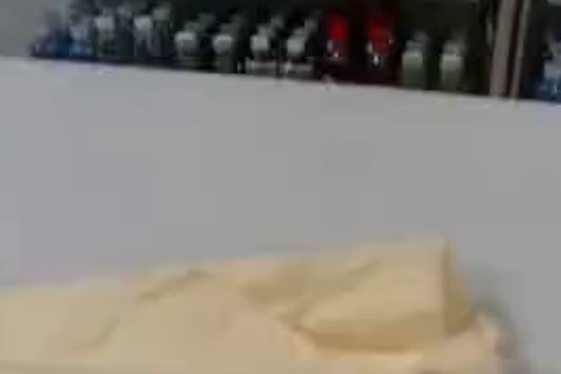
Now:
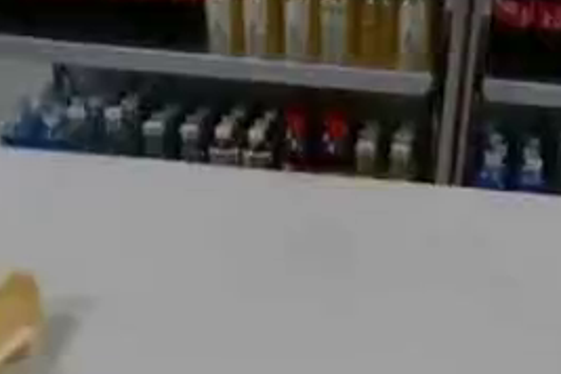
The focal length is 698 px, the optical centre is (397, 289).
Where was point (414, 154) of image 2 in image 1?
[467, 65]
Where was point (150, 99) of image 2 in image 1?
[183, 8]
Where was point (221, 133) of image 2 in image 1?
[258, 44]
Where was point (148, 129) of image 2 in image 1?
[180, 40]
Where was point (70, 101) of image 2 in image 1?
[99, 11]
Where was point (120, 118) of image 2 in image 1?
[151, 29]
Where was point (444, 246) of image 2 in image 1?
[497, 174]
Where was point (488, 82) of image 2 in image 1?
out of view
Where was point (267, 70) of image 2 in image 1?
out of view
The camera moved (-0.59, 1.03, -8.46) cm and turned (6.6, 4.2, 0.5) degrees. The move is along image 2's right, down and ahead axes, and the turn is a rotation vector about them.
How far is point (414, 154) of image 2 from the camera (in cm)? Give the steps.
Match in image 1: (467, 65)
Lens distortion: small
Without the rotation = (467, 65) rotated by (-6.6, -4.2, -0.5) degrees = (413, 151)
Disparity in y = 151 - 154 = -3 px, too small to triangulate
Depth ≈ 142.5 cm
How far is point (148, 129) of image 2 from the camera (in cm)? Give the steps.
Match in image 1: (180, 40)
Lens distortion: small
Without the rotation = (180, 40) rotated by (-6.6, -4.2, -0.5) degrees = (129, 124)
Disparity in x = 129 - 148 = -19 px
Pixels from centre = 129 - 397 = -268 px
Depth = (focal length · move right - pixels from centre · move ahead) / disparity = (698 · (-0.59) - (-268) · (-8.46)) / (-19) = (-411.82 - 2267.28) / (-19) = -2679.1 / (-19) = 141.0 cm
